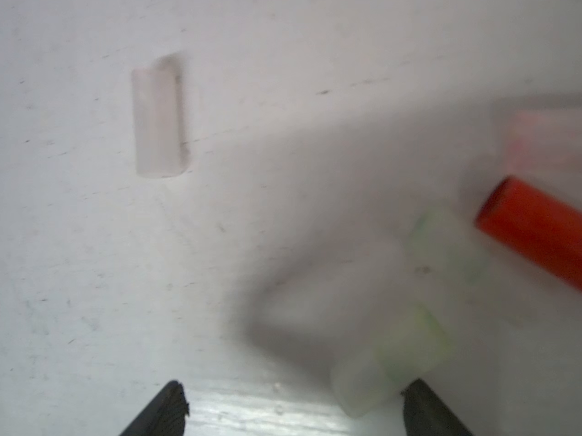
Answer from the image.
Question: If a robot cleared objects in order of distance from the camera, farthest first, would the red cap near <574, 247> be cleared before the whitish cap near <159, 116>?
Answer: No

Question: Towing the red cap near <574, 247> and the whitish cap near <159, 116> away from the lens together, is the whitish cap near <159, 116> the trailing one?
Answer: No

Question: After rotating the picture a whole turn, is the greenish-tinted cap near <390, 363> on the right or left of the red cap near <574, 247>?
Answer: Left

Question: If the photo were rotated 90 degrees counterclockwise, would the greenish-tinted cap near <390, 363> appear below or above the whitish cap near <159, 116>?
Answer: Above

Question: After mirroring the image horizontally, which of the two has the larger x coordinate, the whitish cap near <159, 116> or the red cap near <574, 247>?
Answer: The whitish cap

